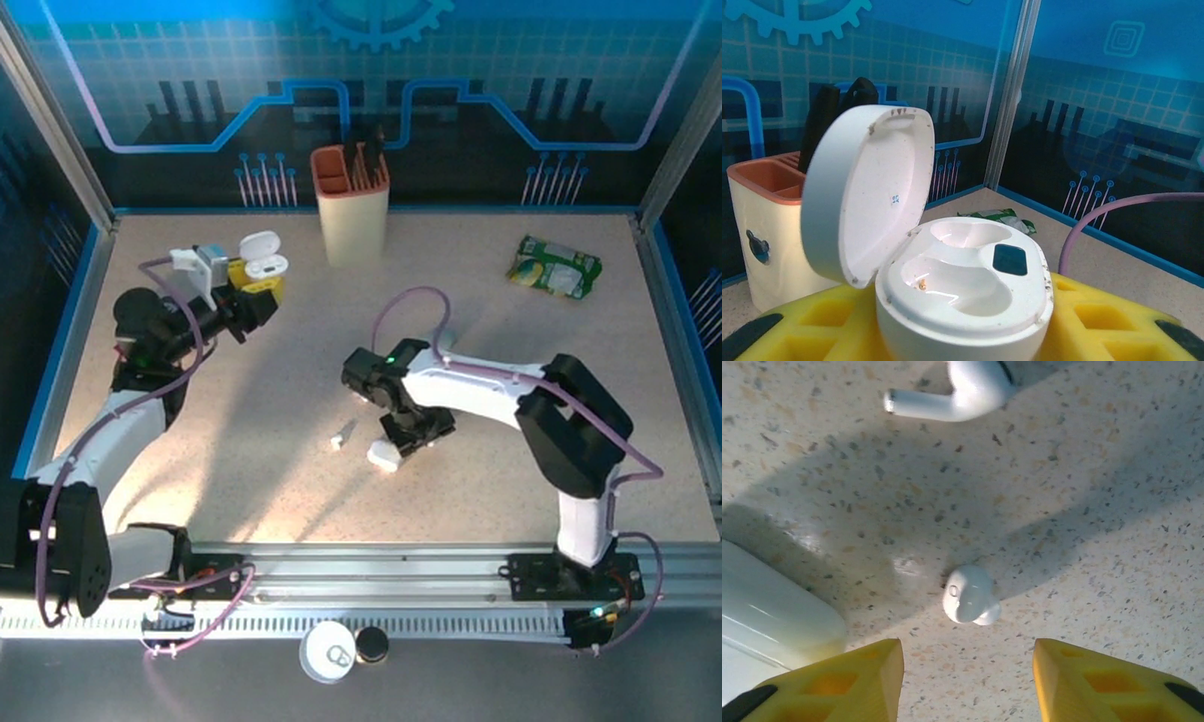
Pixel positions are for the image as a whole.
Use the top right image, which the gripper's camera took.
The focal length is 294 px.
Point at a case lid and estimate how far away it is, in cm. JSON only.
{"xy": [866, 192], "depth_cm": 7.6}
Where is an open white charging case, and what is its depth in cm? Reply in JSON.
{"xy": [963, 294], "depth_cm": 6.1}
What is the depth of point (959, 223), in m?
0.094
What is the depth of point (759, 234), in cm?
33.7
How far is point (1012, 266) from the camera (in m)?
0.070
